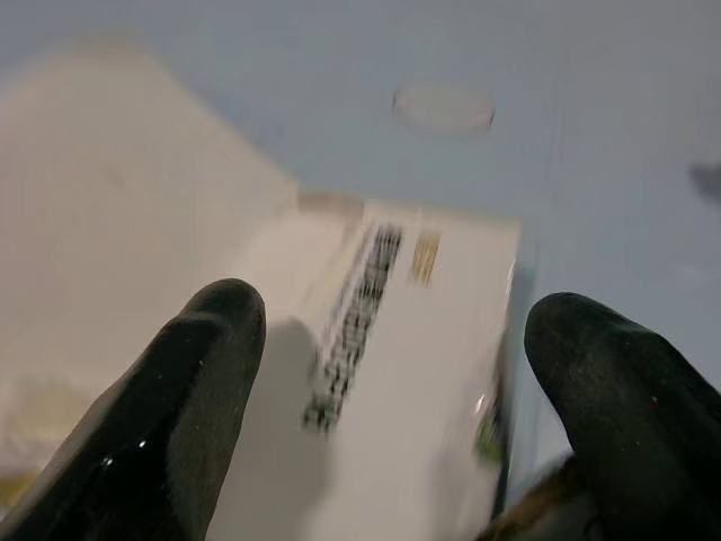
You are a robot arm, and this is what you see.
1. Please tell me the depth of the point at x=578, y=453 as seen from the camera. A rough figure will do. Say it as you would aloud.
Eighty-one millimetres.
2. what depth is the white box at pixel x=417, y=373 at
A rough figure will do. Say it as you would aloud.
One hundred eleven millimetres.
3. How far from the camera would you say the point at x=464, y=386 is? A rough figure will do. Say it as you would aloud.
One hundred eight millimetres.
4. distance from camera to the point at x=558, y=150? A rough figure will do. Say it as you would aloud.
Two hundred six millimetres.
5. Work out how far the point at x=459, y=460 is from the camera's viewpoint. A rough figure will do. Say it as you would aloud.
Ninety-nine millimetres.
